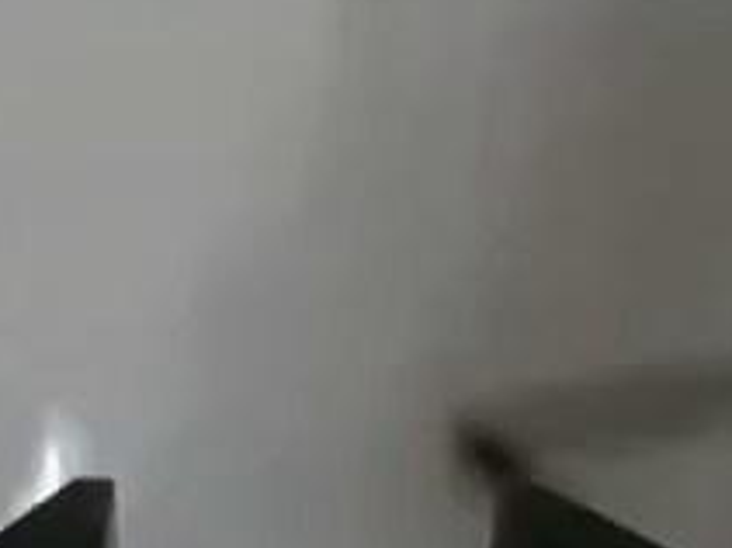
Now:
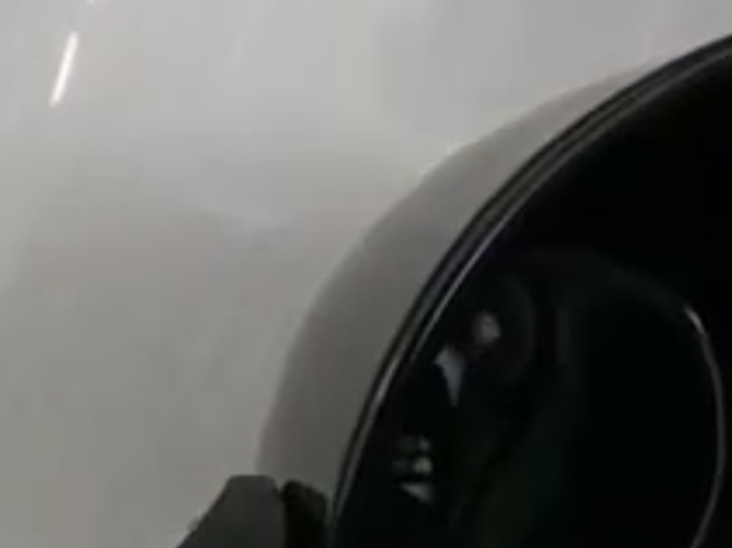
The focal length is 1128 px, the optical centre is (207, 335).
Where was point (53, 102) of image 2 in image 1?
out of view
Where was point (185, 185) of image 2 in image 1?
out of view
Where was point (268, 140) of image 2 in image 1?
out of view
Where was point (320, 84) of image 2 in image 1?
out of view
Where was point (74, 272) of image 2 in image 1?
out of view
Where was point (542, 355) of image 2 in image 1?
out of view
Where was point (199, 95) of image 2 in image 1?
out of view
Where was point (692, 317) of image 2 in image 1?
out of view
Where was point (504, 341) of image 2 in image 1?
out of view
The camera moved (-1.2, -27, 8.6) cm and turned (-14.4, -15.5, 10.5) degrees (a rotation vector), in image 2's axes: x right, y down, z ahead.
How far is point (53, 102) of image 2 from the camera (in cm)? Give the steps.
Same point in image 1: out of view, so can't triangulate
Depth by eye: about 21.8 cm
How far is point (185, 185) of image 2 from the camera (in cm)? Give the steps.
Same point in image 1: out of view, so can't triangulate
Depth by eye: about 22.1 cm
